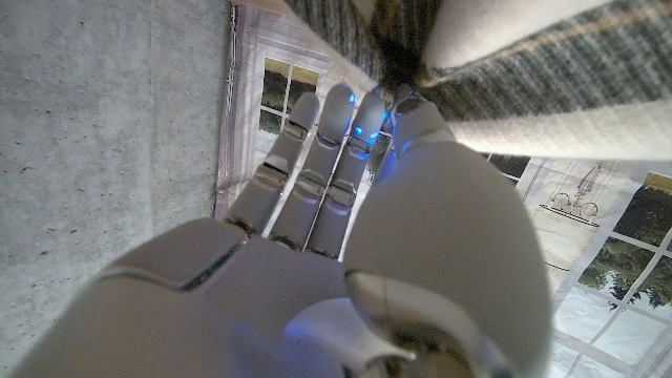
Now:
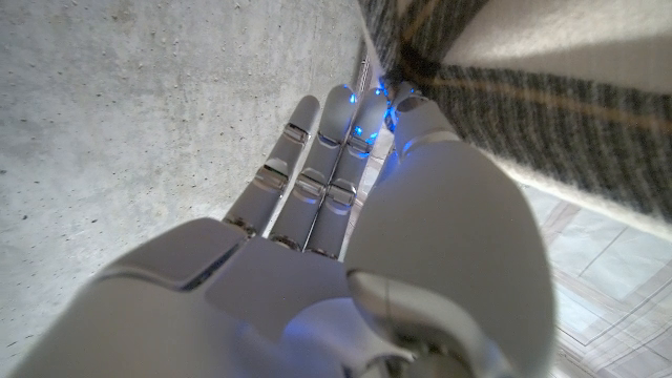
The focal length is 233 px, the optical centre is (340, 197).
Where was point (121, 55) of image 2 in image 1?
out of view
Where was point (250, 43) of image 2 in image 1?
[20, 36]
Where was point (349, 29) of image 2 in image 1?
[204, 44]
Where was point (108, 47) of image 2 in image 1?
out of view
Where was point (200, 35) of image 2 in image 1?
out of view
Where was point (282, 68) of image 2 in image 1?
[98, 77]
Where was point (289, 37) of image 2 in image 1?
[103, 39]
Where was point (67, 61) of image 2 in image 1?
out of view
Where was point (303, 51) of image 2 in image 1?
[134, 60]
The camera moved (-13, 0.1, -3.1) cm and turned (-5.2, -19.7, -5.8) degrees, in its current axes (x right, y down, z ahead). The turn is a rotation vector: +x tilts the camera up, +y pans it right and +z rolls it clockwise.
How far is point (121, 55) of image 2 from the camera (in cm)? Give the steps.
Match in image 1: out of view, so can't triangulate
Depth by eye ≈ 38.7 cm
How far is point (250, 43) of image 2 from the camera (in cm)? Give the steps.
Match in image 1: (20, 36)
Lens distortion: small, but non-square pixels can throw off triangulation
Depth by eye ≈ 53.3 cm
